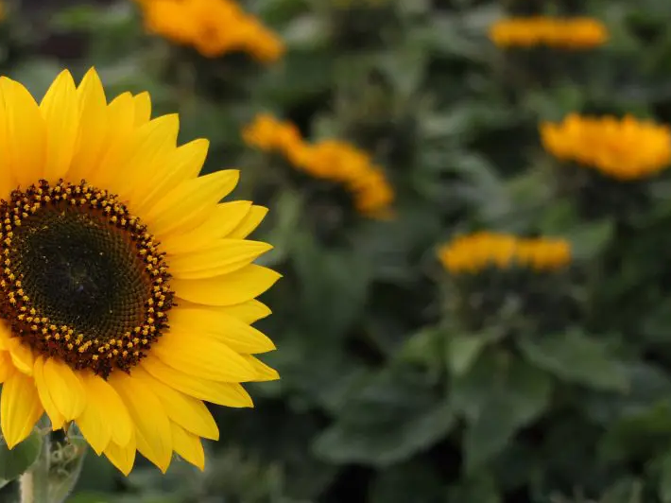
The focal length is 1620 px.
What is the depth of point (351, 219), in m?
0.976
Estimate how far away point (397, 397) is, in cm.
93.0
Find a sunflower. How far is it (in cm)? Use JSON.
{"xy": [80, 268], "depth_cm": 57.1}
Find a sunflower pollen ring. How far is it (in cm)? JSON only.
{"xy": [76, 274], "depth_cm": 56.7}
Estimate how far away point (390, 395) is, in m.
0.929
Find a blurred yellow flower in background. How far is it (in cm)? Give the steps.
Location: (209, 24)
Endpoints: (140, 2), (283, 46)
Size in pixels = sqrt((283 - 140)^2 + (46 - 2)^2) = 150 px
Actual size ≈ 9.4 cm
Distance from the camera = focal length * actual size / size in pixels = 1620 * 9.4 / 150 = 101.5 cm
